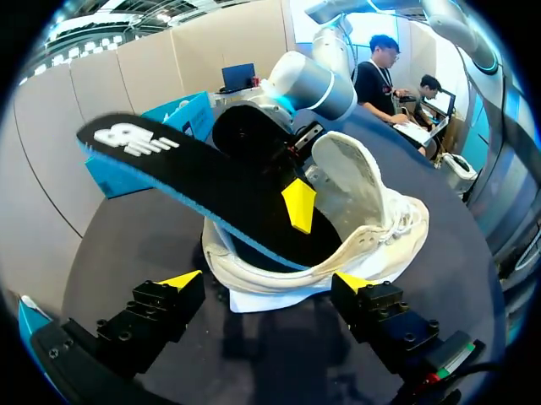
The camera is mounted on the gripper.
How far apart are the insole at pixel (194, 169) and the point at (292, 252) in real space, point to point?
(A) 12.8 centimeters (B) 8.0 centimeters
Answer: (B) 8.0 centimeters
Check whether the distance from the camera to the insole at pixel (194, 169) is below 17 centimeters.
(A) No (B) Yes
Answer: (B) Yes
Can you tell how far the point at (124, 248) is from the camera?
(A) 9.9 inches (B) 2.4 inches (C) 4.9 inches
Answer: (A) 9.9 inches
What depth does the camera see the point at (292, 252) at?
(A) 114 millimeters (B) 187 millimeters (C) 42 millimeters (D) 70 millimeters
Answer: (A) 114 millimeters
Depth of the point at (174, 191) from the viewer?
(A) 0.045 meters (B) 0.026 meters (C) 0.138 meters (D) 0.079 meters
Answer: (D) 0.079 meters
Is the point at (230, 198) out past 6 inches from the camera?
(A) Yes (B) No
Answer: (B) No
